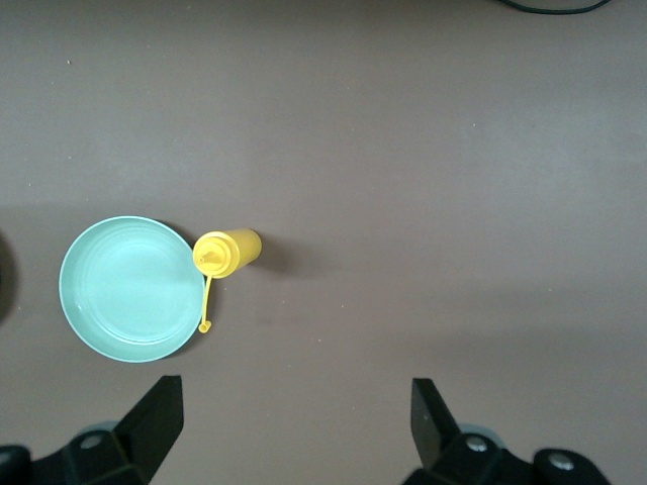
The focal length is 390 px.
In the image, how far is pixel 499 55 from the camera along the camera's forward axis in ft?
1.636

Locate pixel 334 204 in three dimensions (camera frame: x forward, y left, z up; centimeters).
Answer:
(52.4, -1.1, 5.3)

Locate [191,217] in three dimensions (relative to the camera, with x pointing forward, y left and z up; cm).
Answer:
(53.2, 18.3, 3.6)

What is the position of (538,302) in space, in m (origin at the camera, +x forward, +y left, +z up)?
(0.527, -0.288, -0.079)

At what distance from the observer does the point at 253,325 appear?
0.544m

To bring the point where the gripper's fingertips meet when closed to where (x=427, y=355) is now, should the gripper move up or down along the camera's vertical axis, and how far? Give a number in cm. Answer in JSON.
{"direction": "down", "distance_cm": 9.3}

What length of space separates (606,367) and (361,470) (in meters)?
0.370

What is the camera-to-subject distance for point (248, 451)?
56.2cm

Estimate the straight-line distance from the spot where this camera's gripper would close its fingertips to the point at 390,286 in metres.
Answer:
0.380

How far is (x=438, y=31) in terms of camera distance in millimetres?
498

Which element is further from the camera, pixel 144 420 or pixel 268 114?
pixel 268 114

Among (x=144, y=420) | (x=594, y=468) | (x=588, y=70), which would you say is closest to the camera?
(x=594, y=468)

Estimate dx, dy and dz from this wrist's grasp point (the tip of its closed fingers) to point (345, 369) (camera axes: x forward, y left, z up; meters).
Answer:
(0.381, -0.038, -0.115)

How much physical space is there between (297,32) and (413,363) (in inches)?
18.44

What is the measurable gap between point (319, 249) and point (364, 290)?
0.083 meters

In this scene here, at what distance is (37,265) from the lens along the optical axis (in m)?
0.547

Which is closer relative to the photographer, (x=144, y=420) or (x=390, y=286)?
(x=144, y=420)

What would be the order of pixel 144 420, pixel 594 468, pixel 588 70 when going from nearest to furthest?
pixel 594 468, pixel 144 420, pixel 588 70

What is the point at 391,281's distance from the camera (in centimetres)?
53.0

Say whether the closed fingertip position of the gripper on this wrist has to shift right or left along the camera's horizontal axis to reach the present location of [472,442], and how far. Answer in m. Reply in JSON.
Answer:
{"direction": "right", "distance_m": 0.050}

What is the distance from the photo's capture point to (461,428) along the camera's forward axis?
1.796 feet

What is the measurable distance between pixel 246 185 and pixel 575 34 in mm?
466

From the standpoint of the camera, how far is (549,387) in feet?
1.764

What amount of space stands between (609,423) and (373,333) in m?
0.352

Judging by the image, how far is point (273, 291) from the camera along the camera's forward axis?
0.538 metres

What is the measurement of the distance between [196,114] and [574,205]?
0.516 m

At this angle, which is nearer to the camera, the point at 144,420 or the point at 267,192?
the point at 144,420
